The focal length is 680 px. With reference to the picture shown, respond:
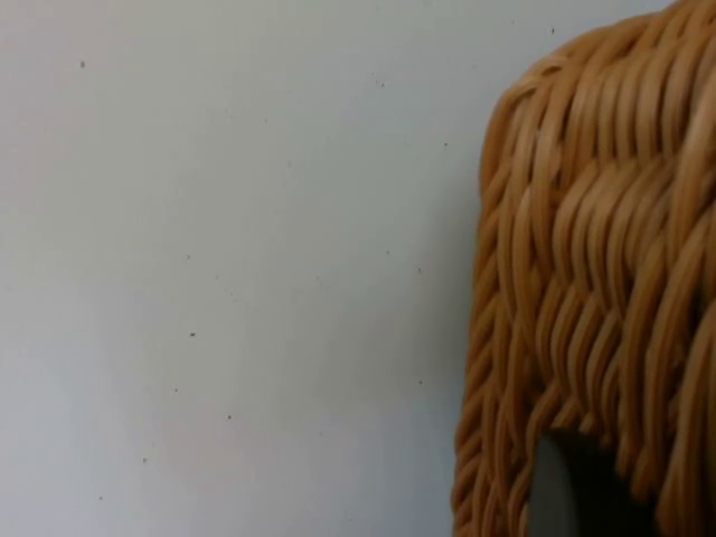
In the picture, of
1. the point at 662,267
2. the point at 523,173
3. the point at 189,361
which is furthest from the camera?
the point at 189,361

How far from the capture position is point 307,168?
192 mm

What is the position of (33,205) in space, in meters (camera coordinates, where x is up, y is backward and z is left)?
(0.017, -0.155, 0.074)

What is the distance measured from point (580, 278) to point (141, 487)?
12.5cm

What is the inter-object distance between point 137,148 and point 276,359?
0.227 feet

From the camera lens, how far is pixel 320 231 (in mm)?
198

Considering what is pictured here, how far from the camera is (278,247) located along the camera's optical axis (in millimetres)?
191

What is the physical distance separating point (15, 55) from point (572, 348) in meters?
0.13

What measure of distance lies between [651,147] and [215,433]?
133 millimetres

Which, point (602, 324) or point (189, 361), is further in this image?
point (189, 361)

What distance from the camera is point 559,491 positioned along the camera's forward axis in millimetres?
98

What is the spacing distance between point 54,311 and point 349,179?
0.284 ft

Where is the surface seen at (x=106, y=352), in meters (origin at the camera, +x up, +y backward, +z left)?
(-0.018, -0.169, 0.063)

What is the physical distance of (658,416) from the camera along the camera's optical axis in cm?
9.8

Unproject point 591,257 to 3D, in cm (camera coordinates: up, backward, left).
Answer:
(0.4, -11.4, -3.8)

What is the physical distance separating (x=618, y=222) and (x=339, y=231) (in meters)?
0.10

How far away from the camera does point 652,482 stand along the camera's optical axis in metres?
0.10

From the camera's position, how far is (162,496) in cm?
18.3

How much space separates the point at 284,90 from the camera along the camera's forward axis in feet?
0.60

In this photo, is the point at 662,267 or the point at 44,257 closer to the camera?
the point at 662,267

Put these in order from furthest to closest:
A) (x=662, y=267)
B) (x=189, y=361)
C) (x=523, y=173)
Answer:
(x=189, y=361) → (x=523, y=173) → (x=662, y=267)

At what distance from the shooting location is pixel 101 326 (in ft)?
0.55

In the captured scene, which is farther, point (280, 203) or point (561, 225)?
point (280, 203)
